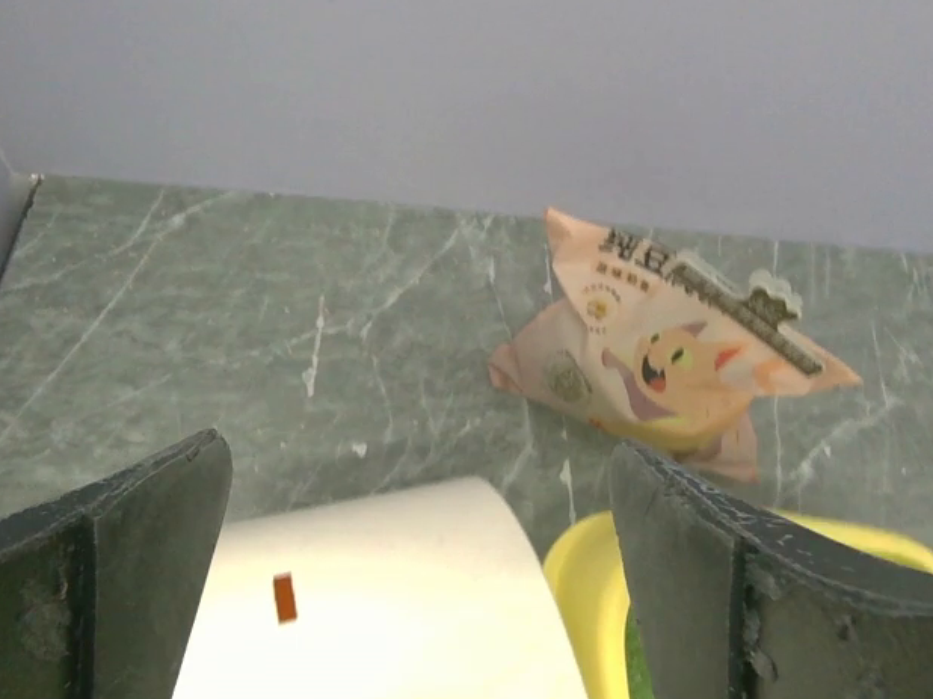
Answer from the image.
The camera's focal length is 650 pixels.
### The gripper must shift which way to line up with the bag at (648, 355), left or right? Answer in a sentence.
From the hand's current position, the bag at (648, 355) is to the right.

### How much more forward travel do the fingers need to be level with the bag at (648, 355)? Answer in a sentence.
Projected onto the approach axis, the distance from the fingertips to the bag at (648, 355) comes to 25.4 cm.

